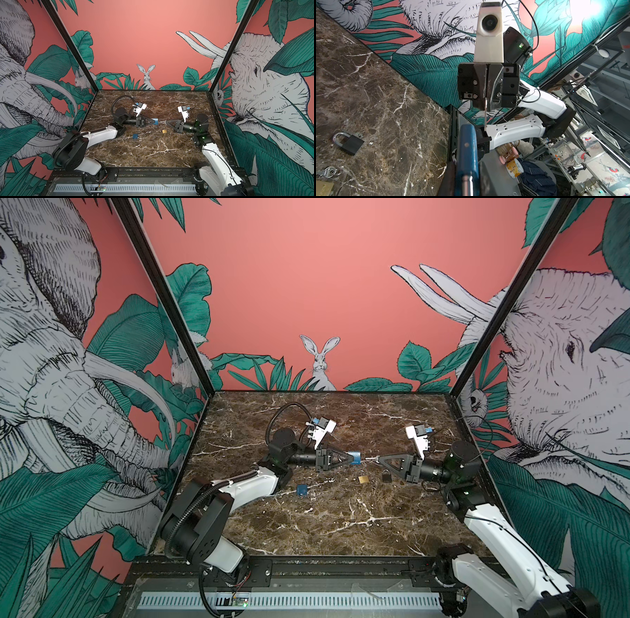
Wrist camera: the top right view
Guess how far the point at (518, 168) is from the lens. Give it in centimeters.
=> 76.3cm
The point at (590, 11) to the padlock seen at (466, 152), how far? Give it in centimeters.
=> 84.6cm
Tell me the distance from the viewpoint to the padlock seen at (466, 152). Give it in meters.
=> 0.083m
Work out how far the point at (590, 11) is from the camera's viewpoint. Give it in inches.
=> 24.3in
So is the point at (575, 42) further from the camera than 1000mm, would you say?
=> no
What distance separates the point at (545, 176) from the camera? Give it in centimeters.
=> 141.2cm
